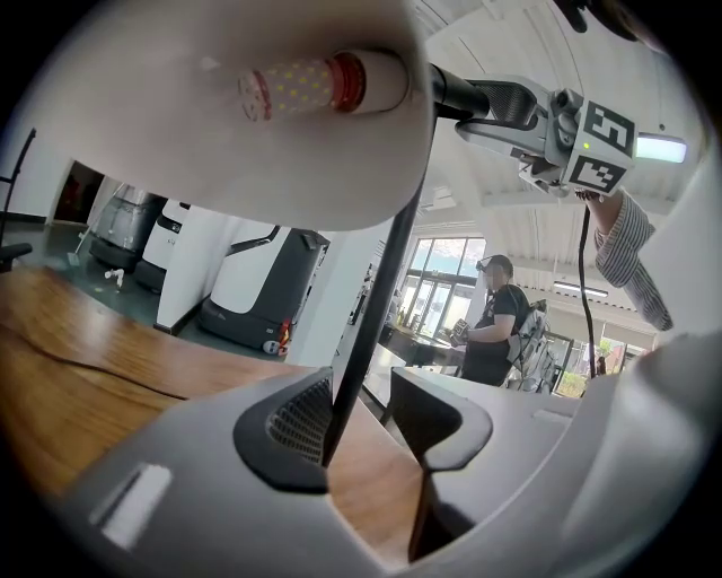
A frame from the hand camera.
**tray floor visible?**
No

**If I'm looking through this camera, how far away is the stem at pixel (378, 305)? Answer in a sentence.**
I'd say 0.09 metres.

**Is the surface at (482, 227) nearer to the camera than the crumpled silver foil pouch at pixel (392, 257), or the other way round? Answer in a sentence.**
I can't see the crumpled silver foil pouch here.

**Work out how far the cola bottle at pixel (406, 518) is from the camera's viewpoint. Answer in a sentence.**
This photo doesn't show any cola bottle.

